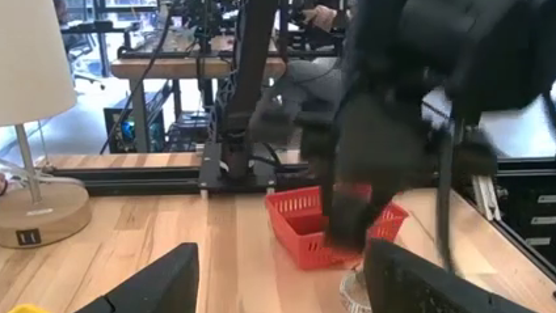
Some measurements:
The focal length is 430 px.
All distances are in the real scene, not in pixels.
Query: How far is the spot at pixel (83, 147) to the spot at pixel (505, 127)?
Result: 3331 millimetres
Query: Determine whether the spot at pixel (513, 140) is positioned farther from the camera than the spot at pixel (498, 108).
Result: yes
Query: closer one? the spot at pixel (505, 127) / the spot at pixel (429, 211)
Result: the spot at pixel (429, 211)
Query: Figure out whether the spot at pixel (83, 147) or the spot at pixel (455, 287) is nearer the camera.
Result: the spot at pixel (455, 287)
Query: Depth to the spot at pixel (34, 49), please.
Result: 477 millimetres
